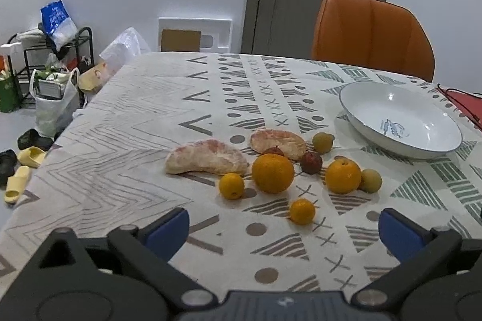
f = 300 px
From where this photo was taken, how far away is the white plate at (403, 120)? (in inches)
19.0in
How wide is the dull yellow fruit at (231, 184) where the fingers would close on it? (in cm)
2.5cm
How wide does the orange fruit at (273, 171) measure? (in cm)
4.2cm
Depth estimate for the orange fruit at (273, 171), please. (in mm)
290mm
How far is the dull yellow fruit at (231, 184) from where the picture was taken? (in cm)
27.9cm
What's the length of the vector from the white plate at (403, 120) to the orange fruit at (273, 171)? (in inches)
11.6in
